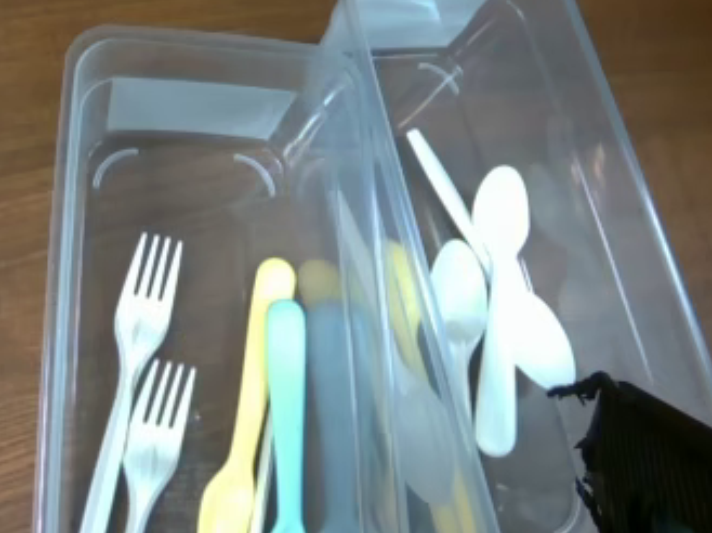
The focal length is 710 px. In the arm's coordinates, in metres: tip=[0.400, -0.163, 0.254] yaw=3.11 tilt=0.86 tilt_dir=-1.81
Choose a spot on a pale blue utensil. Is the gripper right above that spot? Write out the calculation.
Pale blue utensil: pixel (286, 330)
Spot straight below the gripper: (125, 437)
Gap right in the picture: about 0.076 m
Gap up in the picture: about 0.051 m
Picture right, in the arm's axes = (cos(yaw), sin(yaw)) = (cos(3.11), sin(3.11)) = (-1.000, 0.032)
Picture up, in the arm's axes = (-sin(yaw), cos(yaw)) = (-0.032, -1.000)
Move = gap right * picture right + gap up * picture up = 0.076 * (-1.000, 0.032) + 0.051 * (-0.032, -1.000) = (-0.078, -0.049) m
New position = tip + move = (0.400, -0.163) + (-0.078, -0.049) = (0.322, -0.212) m
Distance to move = sqrt((-0.078)^2 + (-0.049)^2) = 0.092 m
Lined up (within 0.02 m)? 0.092 >= 0.02, so no
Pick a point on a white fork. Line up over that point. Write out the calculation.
White fork: pixel (156, 425)
Spot straight below the gripper: (125, 437)
Gap right in the picture: about 0.015 m
Gap up in the picture: about 0.005 m
Picture right, in the arm's axes = (cos(yaw), sin(yaw)) = (cos(3.11), sin(3.11)) = (-1.000, 0.032)
Picture up, in the arm's axes = (-sin(yaw), cos(yaw)) = (-0.032, -1.000)
Move = gap right * picture right + gap up * picture up = 0.015 * (-1.000, 0.032) + 0.005 * (-0.032, -1.000) = (-0.015, -0.005) m
New position = tip + move = (0.400, -0.163) + (-0.015, -0.005) = (0.385, -0.168) m
Distance to move = sqrt((-0.015)^2 + (-0.005)^2) = 0.016 m
Already lined up (within 0.02 m)? 0.016 < 0.02, so yes
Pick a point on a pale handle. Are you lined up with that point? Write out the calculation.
Pale handle: pixel (271, 291)
Spot straight below the gripper: (125, 437)
Gap right in the picture: about 0.071 m
Gap up in the picture: about 0.072 m
Picture right, in the arm's axes = (cos(yaw), sin(yaw)) = (cos(3.11), sin(3.11)) = (-1.000, 0.032)
Picture up, in the arm's axes = (-sin(yaw), cos(yaw)) = (-0.032, -1.000)
Move = gap right * picture right + gap up * picture up = 0.071 * (-1.000, 0.032) + 0.072 * (-0.032, -1.000) = (-0.073, -0.070) m
New position = tip + move = (0.400, -0.163) + (-0.073, -0.070) = (0.327, -0.233) m
Distance to move = sqrt((-0.073)^2 + (-0.070)^2) = 0.101 m
Lined up (within 0.02 m)? 0.101 >= 0.02, so no
